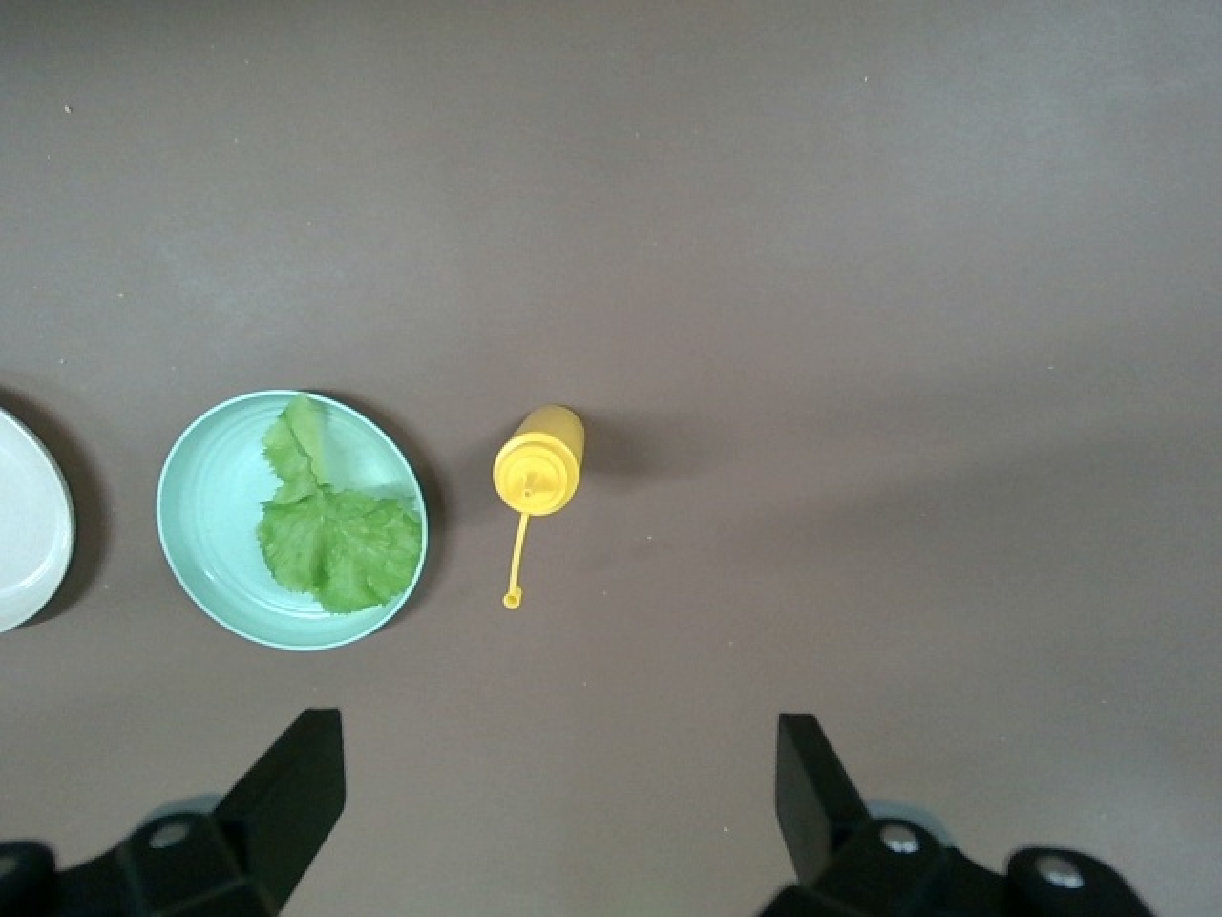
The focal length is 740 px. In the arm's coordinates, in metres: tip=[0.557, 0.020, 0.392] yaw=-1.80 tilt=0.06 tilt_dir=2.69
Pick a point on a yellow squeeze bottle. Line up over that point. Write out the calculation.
Yellow squeeze bottle: pixel (539, 463)
Where the gripper would land: (603, 447)
Gap right in the picture ≈ -0.031 m
Gap up in the picture ≈ 0.015 m (as if seen from straight overhead; perspective puts the point's pixel below the landing spot)
Picture right, in the arm's axes = (cos(yaw), sin(yaw)) = (cos(-1.80), sin(-1.80)) = (-0.227, -0.974)
Picture up, in the arm's axes = (-sin(yaw), cos(yaw)) = (0.974, -0.227)
Move = gap right * picture right + gap up * picture up = -0.031 * (-0.227, -0.974) + 0.015 * (0.974, -0.227) = (0.022, 0.027) m
New position = tip + move = (0.557, 0.020) + (0.022, 0.027) = (0.579, 0.047) m
Length of the move = sqrt(0.022^2 + 0.027^2) = 0.035 m
Lined up already (within 0.02 m)? 0.035 >= 0.02, so no
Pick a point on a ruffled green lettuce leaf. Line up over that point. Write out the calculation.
Ruffled green lettuce leaf: pixel (337, 537)
Where the gripper would land: (603, 447)
Gap right in the picture ≈ -0.200 m
Gap up in the picture ≈ -0.063 m
Picture right, in the arm's axes = (cos(yaw), sin(yaw)) = (cos(-1.80), sin(-1.80)) = (-0.227, -0.974)
Picture up, in the arm's axes = (-sin(yaw), cos(yaw)) = (0.974, -0.227)
Move = gap right * picture right + gap up * picture up = -0.200 * (-0.227, -0.974) + (-0.063) * (0.974, -0.227) = (-0.016, 0.209) m
New position = tip + move = (0.557, 0.020) + (-0.016, 0.209) = (0.541, 0.229) m
Length of the move = sqrt((-0.016)^2 + 0.209^2) = 0.210 m
Lined up already (within 0.02 m)? 0.210 >= 0.02, so no
